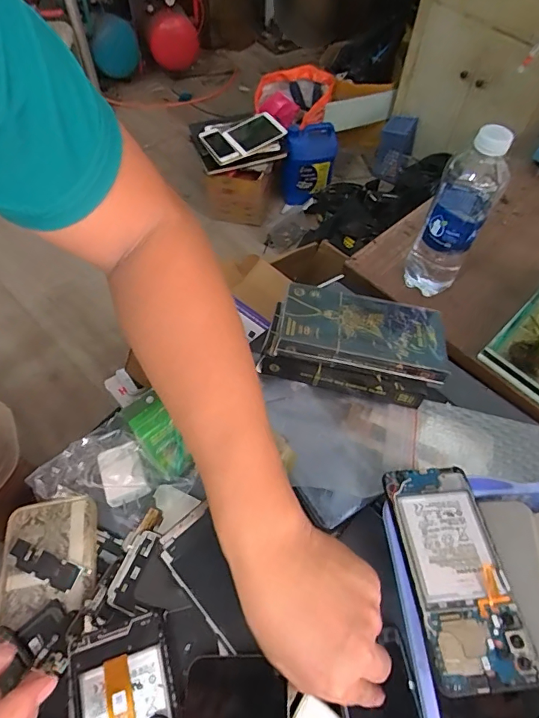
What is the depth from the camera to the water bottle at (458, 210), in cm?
51.9
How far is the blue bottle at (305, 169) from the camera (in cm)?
170.9
